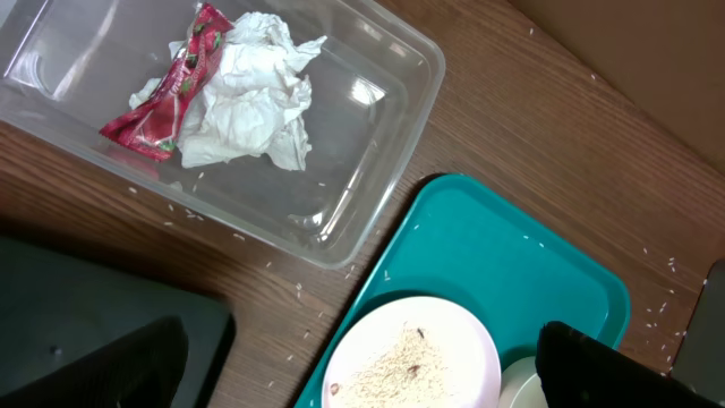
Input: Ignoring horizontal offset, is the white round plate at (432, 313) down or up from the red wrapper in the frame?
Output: down
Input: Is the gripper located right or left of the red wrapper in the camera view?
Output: right
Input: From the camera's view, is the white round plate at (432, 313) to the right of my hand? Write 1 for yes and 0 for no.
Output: 1
